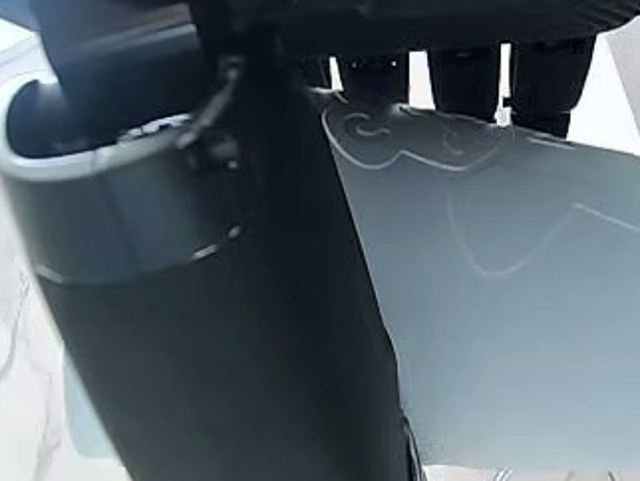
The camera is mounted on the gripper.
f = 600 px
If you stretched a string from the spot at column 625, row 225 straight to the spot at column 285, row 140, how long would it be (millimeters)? 67 mm
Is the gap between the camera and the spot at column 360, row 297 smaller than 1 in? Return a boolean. false
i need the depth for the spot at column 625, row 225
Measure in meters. 0.098 m
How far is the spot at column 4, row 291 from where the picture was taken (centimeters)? 102.5 cm
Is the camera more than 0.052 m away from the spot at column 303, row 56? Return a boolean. true
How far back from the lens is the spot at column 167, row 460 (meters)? 0.066 m
